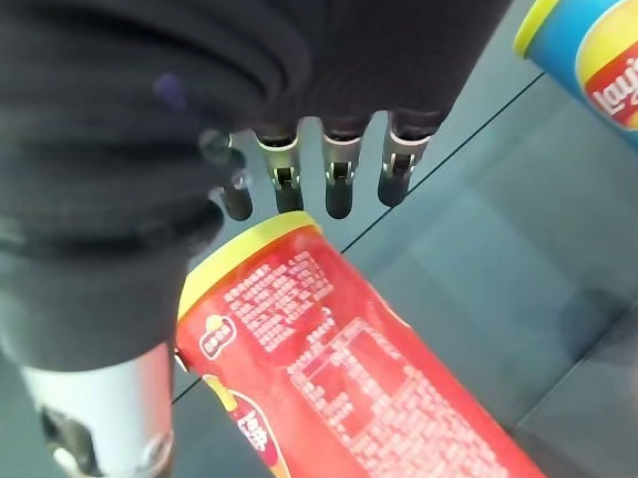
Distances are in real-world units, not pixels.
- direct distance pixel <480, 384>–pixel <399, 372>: 24.7 cm
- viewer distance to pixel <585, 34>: 14.4 cm
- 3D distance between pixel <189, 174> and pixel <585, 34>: 17.0 cm
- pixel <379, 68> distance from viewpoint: 6.8 cm
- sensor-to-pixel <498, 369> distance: 28.9 cm
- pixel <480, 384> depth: 28.6 cm
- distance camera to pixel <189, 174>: 5.3 cm
